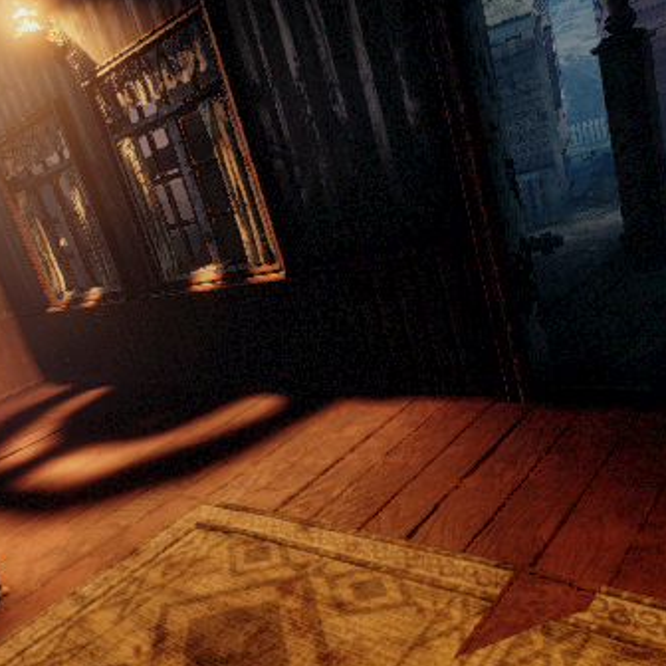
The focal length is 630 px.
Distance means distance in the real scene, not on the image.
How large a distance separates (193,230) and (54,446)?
6702 cm

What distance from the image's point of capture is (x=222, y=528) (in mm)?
2796

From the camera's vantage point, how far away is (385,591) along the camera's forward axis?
208 cm

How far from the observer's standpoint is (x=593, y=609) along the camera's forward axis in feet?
5.80

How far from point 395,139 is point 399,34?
0.47m

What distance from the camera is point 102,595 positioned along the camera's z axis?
2526 millimetres

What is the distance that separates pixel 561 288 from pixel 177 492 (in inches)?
130

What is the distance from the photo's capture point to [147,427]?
4.60m

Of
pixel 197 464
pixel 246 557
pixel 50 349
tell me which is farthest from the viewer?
pixel 50 349

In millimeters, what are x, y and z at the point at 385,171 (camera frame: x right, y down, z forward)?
(272, -840, 3381)

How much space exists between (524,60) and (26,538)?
578 inches

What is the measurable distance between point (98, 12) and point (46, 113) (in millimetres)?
1105

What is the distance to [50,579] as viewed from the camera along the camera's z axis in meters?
2.82

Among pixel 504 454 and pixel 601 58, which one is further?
pixel 601 58

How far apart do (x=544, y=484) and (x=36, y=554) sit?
2462 millimetres

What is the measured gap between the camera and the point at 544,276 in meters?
5.48

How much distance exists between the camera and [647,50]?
4.86 meters

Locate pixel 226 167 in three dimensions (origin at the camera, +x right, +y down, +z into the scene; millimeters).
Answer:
(-676, -1040, 4068)

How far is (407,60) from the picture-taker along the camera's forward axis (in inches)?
121

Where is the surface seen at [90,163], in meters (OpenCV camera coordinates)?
(-1.96, -1.35, 5.15)

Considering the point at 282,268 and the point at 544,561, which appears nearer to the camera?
the point at 544,561

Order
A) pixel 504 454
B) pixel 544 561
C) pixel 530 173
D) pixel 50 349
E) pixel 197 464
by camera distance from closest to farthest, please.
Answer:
pixel 544 561, pixel 504 454, pixel 197 464, pixel 50 349, pixel 530 173

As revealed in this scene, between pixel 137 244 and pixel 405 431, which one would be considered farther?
pixel 137 244
